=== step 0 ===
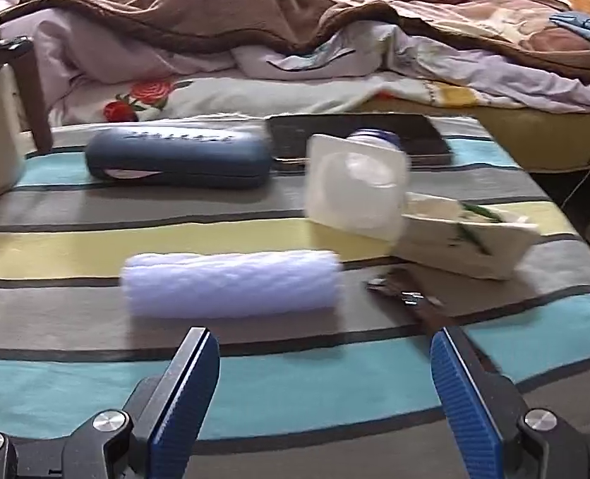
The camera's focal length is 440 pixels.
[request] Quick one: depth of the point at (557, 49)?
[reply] 36.0 inches
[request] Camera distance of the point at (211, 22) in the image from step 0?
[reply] 29.6 inches
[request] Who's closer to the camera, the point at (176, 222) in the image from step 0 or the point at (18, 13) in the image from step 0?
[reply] the point at (176, 222) in the image from step 0
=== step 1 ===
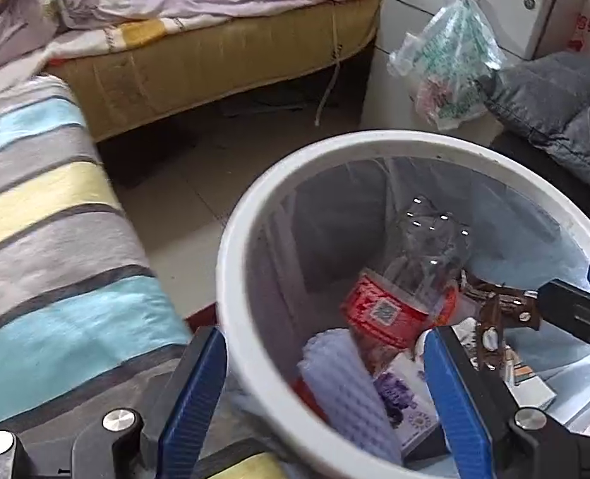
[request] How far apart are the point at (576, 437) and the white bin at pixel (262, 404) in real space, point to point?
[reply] 4.7 inches
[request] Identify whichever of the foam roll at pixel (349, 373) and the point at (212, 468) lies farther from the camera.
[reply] the foam roll at pixel (349, 373)
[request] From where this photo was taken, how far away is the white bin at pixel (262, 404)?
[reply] 6.3 inches
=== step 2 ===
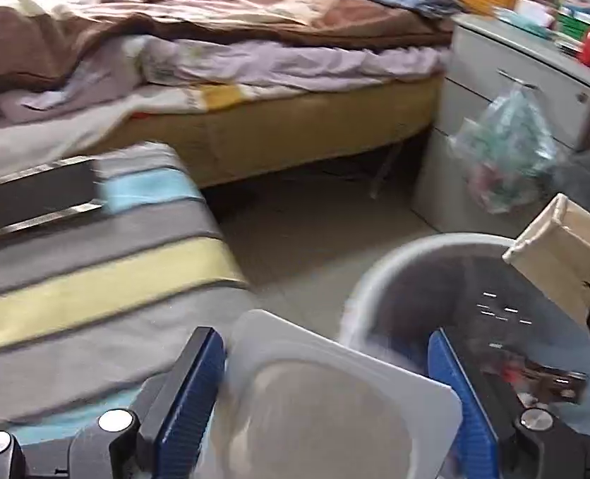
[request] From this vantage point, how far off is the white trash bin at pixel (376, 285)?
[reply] 11.2 inches
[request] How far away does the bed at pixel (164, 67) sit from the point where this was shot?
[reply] 30.2 inches
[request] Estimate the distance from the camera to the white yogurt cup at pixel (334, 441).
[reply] 3.7 inches
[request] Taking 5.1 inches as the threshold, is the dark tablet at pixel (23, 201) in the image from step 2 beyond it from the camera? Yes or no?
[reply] yes
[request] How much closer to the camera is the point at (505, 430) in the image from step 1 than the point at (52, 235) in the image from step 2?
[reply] 8.9 inches
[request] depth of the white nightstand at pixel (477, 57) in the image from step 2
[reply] 33.4 inches
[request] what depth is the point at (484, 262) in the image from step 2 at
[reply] 13.2 inches
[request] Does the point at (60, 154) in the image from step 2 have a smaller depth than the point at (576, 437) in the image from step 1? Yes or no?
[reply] no
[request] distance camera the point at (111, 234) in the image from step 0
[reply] 10.5 inches
